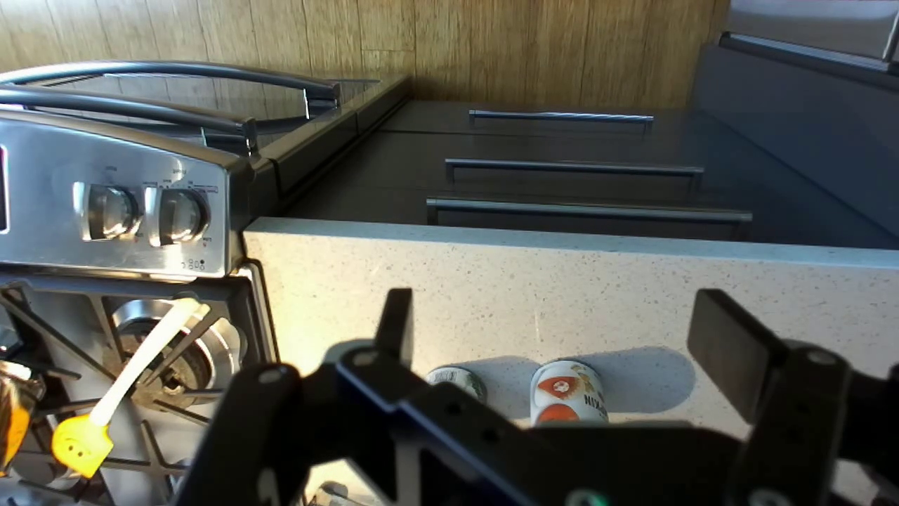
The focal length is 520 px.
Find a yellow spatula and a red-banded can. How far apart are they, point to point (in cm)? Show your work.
Yellow spatula: at (82, 443), depth ≈ 58.4 cm
Red-banded can: at (566, 385), depth ≈ 48.5 cm
Offset across the image ≈ 53.4 cm
Depth offset = 58.4 - 48.5 = 9.9 cm
Straight-line distance = sqrt(offset across the image^2 + depth offset^2) = sqrt(53.4^2 + 9.9^2) = 54.3 cm
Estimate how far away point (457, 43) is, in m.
1.221
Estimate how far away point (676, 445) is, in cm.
9.2
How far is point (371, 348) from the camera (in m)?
0.120
